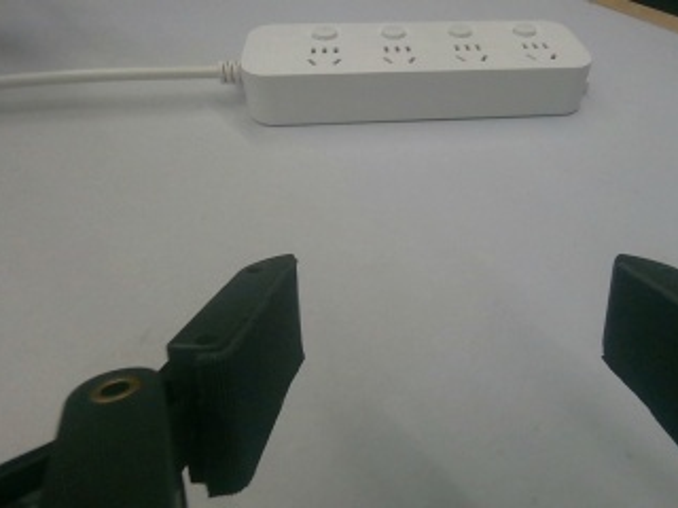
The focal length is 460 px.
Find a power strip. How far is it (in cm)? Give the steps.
Pixel: (395, 70)
Opposite edges: (242, 76), (587, 66)
Size in the image = sqrt((587 - 242)**2 + (76 - 66)**2) = 345 px
True size ~ 19.3 cm
Depth = focal length * true size / size in the image = 460 * 19.3 / 345 = 25.7 cm
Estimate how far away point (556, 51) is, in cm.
27.2
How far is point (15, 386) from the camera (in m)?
0.154
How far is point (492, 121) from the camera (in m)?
0.278
